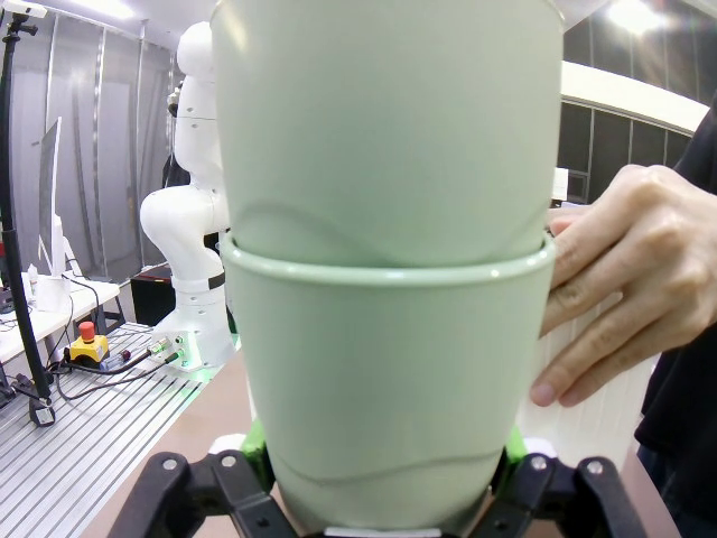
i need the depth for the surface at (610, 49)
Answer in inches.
About 175.8 inches.
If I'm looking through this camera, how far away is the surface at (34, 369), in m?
0.484 meters.
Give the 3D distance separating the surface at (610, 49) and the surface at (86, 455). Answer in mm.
Just about 6902 millimeters.
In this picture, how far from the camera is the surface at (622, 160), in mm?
About 5068 millimeters.
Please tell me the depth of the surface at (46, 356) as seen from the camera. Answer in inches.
It's about 31.0 inches away.
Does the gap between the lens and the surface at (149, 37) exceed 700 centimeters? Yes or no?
No.
